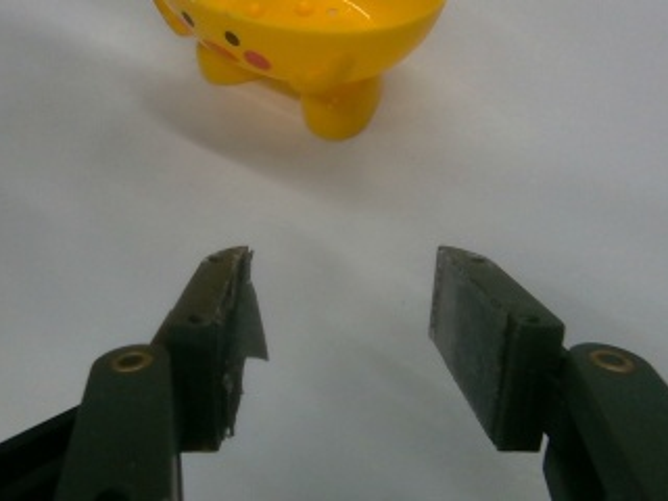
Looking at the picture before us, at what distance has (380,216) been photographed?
176 millimetres

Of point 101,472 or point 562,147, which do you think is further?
point 562,147

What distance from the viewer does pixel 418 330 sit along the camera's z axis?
0.157 metres

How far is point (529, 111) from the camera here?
192mm

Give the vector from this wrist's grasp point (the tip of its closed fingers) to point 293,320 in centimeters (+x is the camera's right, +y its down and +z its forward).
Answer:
(-1.5, 1.8, 4.8)

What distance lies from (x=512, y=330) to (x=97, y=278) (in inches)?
6.11

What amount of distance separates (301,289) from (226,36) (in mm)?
91

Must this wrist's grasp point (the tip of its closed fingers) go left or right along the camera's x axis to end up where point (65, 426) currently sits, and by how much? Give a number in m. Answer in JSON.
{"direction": "left", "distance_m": 0.039}

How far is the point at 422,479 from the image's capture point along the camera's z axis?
0.139 m

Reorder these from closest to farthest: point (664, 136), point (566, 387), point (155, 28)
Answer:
1. point (566, 387)
2. point (664, 136)
3. point (155, 28)

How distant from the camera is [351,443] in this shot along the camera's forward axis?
0.143 meters

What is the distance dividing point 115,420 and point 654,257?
6.93 inches

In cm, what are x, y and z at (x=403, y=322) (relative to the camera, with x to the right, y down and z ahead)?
(2.4, 2.5, 15.8)

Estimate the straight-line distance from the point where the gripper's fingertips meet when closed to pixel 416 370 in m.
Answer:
0.058

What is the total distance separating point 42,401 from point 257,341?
7.9 centimetres

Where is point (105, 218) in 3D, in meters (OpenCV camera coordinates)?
(-0.095, -0.014, 0.182)

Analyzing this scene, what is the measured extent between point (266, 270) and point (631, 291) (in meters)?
0.126

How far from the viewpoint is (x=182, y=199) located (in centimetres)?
18.4

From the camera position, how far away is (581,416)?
0.064 metres

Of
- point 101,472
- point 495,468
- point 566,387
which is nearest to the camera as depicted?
point 101,472

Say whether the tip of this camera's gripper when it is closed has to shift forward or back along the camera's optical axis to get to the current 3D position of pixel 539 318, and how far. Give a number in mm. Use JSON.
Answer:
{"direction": "back", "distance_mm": 39}

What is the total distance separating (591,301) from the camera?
0.159m

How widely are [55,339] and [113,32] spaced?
16.2cm

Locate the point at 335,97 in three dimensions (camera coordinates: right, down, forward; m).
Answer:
(0.000, -0.059, 0.175)

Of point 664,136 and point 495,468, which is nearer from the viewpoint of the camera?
point 495,468

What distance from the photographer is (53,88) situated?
0.704ft

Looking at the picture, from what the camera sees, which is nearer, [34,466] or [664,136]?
[34,466]
